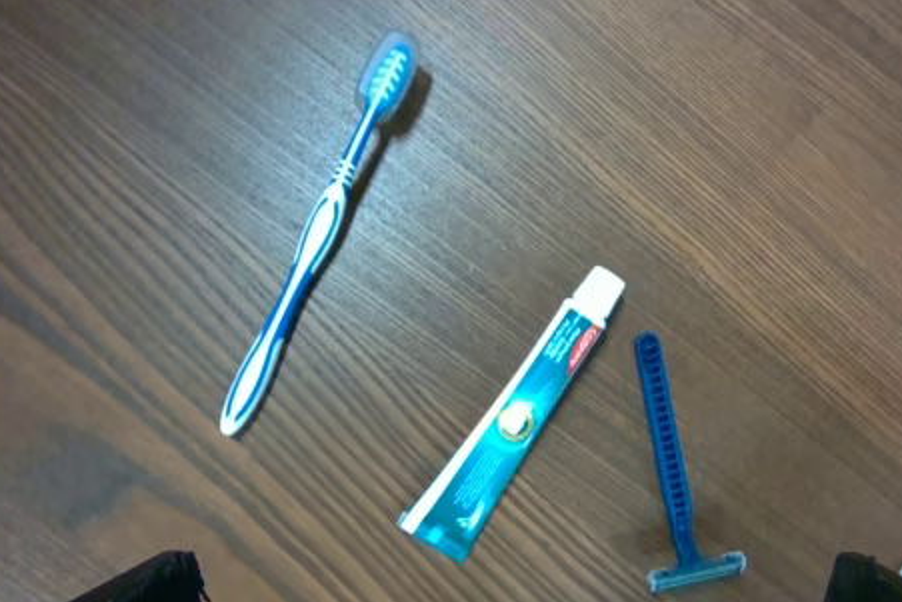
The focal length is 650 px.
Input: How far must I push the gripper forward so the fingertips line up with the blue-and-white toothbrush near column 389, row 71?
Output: 0.226 meters
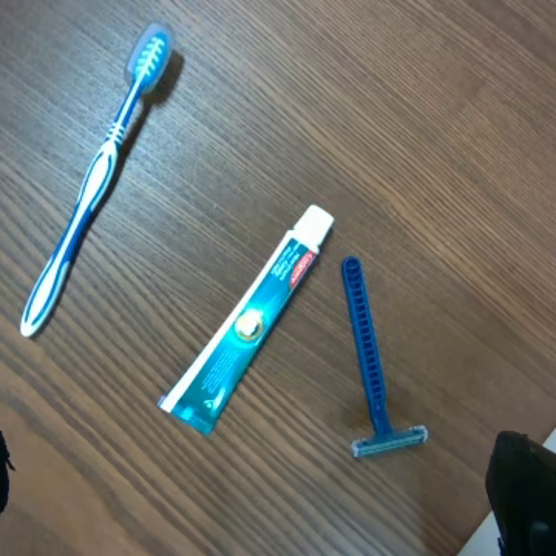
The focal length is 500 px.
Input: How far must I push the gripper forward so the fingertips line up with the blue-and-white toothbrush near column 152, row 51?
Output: 0.226 meters
